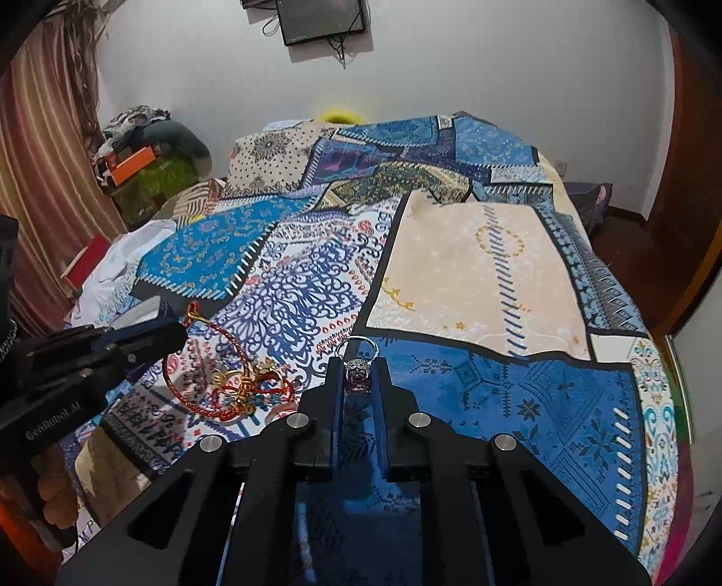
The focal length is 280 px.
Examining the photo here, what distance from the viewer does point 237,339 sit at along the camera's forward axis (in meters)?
0.181

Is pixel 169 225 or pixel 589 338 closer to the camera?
pixel 589 338

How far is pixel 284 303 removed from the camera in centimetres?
19.0

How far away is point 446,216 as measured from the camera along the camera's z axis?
282mm

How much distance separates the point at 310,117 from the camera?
4.090 feet

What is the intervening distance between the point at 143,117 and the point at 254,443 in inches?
74.78

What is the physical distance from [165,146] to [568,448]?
1.869 meters

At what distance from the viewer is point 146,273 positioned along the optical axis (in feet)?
1.027

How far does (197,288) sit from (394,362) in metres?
0.260

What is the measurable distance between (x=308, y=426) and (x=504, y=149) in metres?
0.680

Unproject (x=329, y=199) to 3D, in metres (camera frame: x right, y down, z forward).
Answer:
(-0.035, -0.158, 0.423)

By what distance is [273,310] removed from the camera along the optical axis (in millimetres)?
188

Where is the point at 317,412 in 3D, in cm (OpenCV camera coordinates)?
(-1.1, 3.6, 8.4)

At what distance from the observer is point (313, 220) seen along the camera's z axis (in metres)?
0.329

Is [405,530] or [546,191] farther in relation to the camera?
[546,191]

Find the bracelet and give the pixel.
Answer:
(226,383)

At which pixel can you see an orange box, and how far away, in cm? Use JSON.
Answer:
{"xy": [133, 165], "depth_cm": 104.0}

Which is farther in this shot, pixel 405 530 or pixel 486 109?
pixel 486 109

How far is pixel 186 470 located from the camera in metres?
0.053

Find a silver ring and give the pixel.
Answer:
[359, 377]
